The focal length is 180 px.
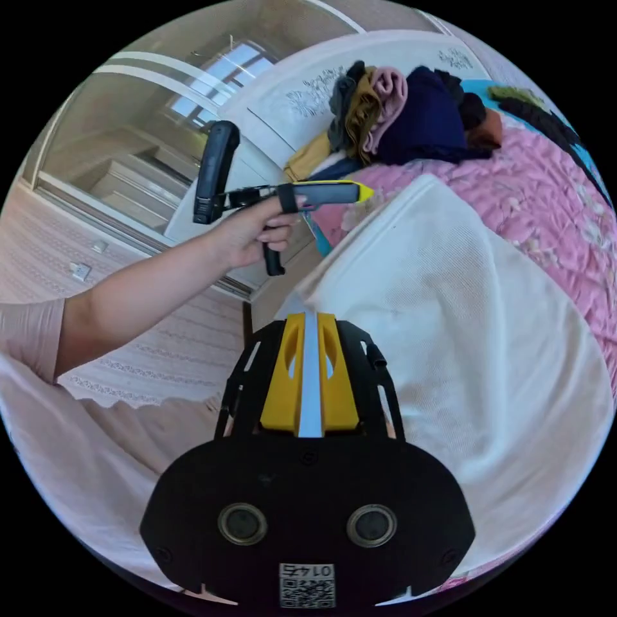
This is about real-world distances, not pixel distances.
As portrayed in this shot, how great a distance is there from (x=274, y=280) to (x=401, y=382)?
1.76 m

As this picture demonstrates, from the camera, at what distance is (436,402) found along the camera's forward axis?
7.34 inches

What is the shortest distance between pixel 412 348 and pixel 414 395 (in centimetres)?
6.9

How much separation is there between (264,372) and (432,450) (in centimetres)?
25.9

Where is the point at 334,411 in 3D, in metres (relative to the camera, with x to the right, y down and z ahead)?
(0.010, 0.036, 0.062)

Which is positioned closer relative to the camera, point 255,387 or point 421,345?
point 255,387

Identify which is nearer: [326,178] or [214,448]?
[214,448]

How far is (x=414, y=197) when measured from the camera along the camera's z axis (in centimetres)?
23.2

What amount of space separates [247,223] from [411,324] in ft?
0.88

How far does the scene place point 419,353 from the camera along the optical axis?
0.735ft

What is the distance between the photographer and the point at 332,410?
2.46 inches

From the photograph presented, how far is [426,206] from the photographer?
0.23m

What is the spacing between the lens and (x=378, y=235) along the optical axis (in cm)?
27.2

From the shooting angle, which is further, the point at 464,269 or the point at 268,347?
the point at 464,269

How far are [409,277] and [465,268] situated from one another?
9.1 centimetres

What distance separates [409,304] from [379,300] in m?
0.05

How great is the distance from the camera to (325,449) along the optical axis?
4.5 centimetres

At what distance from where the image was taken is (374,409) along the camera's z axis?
0.06 metres

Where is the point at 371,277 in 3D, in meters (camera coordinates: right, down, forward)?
(0.107, -0.064, 0.286)

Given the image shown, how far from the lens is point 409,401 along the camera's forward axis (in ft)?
0.71

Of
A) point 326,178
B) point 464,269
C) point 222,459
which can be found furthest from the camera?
point 326,178

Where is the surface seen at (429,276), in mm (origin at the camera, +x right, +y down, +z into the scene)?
(182, -59, 231)

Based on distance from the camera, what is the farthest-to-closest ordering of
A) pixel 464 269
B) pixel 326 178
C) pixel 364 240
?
pixel 326 178
pixel 364 240
pixel 464 269
